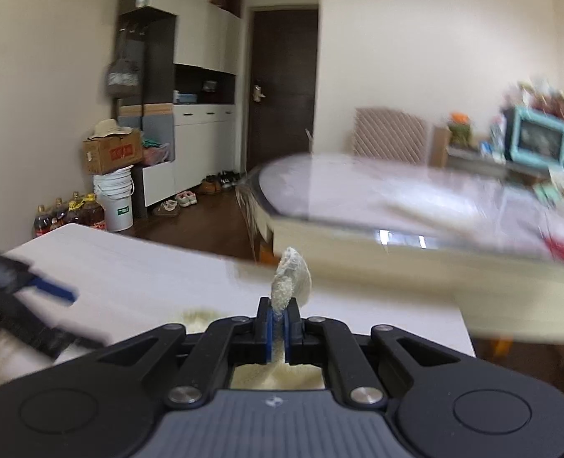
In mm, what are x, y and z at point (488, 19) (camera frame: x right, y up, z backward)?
(1241, 1251, -1204)

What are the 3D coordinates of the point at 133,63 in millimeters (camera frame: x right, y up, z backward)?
(-1155, 1308, -1976)

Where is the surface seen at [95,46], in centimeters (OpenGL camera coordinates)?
(-133.7, 133.0, -164.3)

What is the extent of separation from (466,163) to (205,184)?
223.2 centimetres

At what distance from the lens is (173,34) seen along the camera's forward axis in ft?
6.679

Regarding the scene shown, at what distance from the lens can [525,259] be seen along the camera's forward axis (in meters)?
0.351

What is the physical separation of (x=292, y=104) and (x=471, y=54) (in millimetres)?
2142

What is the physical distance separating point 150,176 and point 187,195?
0.460 m

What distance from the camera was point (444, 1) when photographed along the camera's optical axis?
49.80 inches

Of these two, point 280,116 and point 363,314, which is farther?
point 280,116

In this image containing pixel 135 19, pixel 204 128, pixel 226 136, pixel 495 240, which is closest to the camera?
pixel 495 240

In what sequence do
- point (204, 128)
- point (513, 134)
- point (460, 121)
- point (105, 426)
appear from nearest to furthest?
1. point (105, 426)
2. point (513, 134)
3. point (460, 121)
4. point (204, 128)

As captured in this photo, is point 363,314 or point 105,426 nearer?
point 105,426

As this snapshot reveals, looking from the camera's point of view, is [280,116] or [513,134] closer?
[513,134]

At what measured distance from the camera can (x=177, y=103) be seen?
8.119ft

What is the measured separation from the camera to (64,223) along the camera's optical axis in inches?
61.14

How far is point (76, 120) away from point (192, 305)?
2030 millimetres

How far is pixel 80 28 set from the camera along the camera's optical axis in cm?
144.8

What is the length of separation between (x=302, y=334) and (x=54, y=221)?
198.8cm

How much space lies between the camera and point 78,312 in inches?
13.15

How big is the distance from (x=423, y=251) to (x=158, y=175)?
89.09 inches

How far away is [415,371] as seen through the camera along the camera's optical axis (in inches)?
2.48

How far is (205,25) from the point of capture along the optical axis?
2.339 metres
